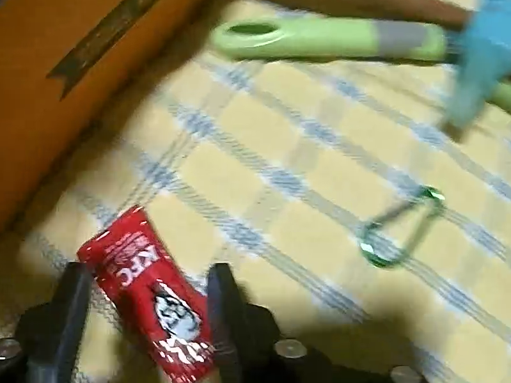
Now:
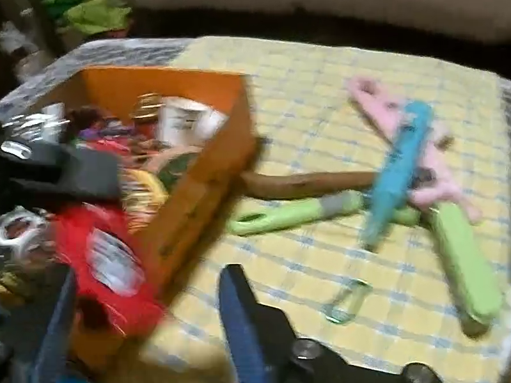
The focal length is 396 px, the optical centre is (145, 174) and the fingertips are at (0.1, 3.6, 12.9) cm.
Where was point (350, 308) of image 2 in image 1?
[405, 240]
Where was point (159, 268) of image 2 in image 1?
[62, 99]
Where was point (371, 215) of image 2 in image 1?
[459, 74]
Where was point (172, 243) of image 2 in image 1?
[93, 53]
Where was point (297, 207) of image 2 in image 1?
[333, 27]
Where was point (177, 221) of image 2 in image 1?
[100, 11]
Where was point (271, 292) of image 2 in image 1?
[269, 174]
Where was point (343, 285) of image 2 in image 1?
[399, 190]
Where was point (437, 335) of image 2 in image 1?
out of view
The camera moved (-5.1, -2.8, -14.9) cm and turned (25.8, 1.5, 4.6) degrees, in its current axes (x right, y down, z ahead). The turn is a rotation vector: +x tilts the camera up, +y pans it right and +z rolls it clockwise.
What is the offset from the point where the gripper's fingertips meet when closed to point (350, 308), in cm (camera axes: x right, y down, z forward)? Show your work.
Same point in image 1: (405, 240)
Lens distortion: too large to triangulate
Depth ≈ 26.3 cm
Right of the camera ≈ 15.9 cm
Down from the camera ≈ 10.4 cm
From the fingertips = (right, down, depth) − fingertips = (15.9, 10.4, 26.3) − (0.1, 3.6, 12.9) = (15.8, 6.8, 13.4) cm
Would the fingertips close on that exact spot? no
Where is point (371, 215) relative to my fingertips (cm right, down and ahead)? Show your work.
Same point in image 1: (459, 74)
Lens distortion: too large to triangulate
Depth ≈ 29.4 cm
Right of the camera ≈ 19.1 cm
Down from the camera ≈ 3.4 cm
From the fingertips = (right, down, depth) − fingertips = (19.1, 3.4, 29.4) − (0.1, 3.6, 12.9) = (19.0, -0.2, 16.5) cm
Would the fingertips close on that exact spot? no
